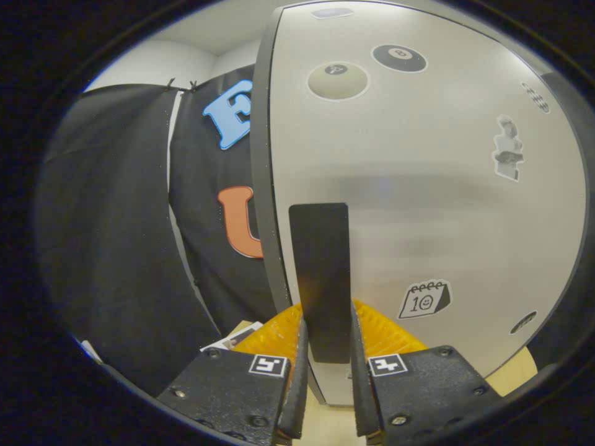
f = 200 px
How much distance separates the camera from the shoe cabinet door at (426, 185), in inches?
4.6 in.
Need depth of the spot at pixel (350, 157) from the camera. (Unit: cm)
12.9 cm.
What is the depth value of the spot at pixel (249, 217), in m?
0.798 m.
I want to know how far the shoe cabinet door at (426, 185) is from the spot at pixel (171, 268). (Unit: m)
1.178 m.
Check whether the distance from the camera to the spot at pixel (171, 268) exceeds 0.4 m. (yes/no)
Yes.
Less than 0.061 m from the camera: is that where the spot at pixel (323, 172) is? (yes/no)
No.
